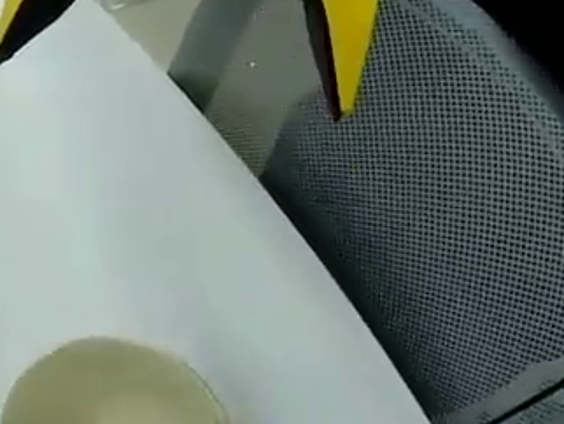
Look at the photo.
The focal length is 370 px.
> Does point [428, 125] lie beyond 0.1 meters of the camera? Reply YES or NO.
YES
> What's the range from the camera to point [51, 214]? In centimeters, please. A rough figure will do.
Around 21 centimeters.
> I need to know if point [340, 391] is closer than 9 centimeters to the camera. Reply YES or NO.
NO
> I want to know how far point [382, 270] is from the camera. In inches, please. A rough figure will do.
Close to 11 inches.
